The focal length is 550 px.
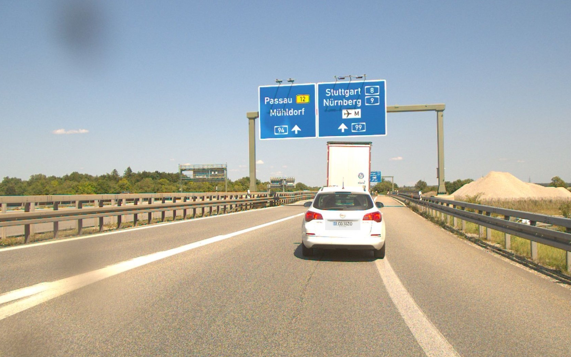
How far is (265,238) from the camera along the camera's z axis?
16.1 metres

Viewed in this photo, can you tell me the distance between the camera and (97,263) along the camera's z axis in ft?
34.2

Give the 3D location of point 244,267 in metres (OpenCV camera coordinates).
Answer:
(-0.77, 1.57, 10.23)

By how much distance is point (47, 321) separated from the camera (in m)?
5.88

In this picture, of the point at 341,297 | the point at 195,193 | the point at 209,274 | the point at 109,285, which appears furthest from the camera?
the point at 195,193

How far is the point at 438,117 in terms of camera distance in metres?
41.8

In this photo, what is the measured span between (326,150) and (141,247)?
1985cm

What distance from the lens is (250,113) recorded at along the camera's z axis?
1740 inches

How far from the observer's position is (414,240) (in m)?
15.7

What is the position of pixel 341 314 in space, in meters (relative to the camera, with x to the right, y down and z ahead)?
(0.66, 1.55, 6.61)

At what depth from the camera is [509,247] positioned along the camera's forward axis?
1456 centimetres

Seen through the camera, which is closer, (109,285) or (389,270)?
(109,285)

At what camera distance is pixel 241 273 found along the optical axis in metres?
9.46

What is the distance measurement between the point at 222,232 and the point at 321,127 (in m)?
25.9

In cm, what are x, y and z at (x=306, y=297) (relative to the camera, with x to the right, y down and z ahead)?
(29, 157, 765)

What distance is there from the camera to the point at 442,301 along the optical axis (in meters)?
7.44

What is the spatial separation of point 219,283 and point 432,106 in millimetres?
36112

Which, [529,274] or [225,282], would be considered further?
[529,274]

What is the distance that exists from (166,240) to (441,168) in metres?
30.5

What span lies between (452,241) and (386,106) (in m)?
27.5

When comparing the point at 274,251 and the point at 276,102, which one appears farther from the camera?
the point at 276,102

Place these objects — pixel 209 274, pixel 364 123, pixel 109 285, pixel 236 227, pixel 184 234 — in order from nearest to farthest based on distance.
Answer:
1. pixel 109 285
2. pixel 209 274
3. pixel 184 234
4. pixel 236 227
5. pixel 364 123

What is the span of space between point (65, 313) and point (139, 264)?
405cm
